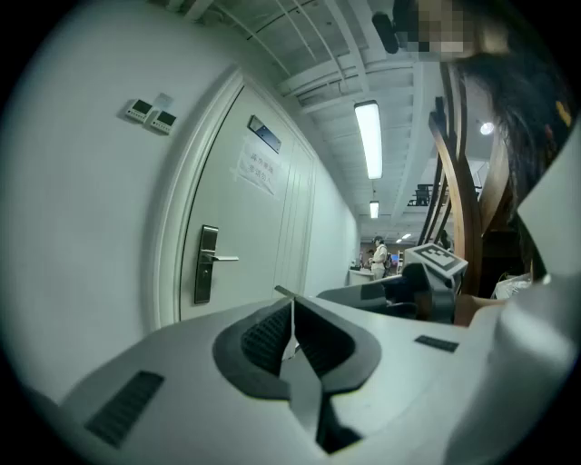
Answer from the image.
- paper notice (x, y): (256, 167)
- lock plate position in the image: (208, 264)
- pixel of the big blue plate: not in the image
